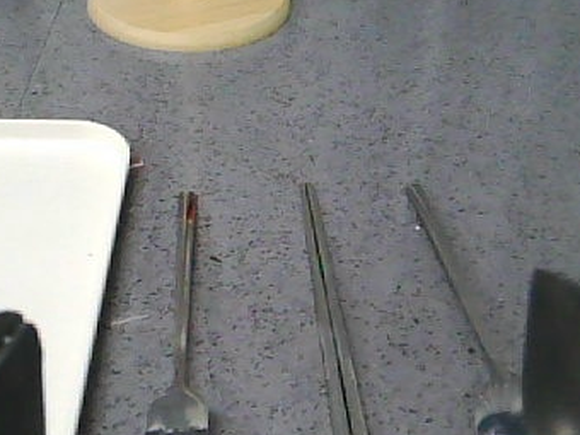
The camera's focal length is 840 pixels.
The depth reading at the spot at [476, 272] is 41.3 cm.
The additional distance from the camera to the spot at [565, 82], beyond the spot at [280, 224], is 12.0 cm.
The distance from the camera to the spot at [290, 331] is 37.9 cm.
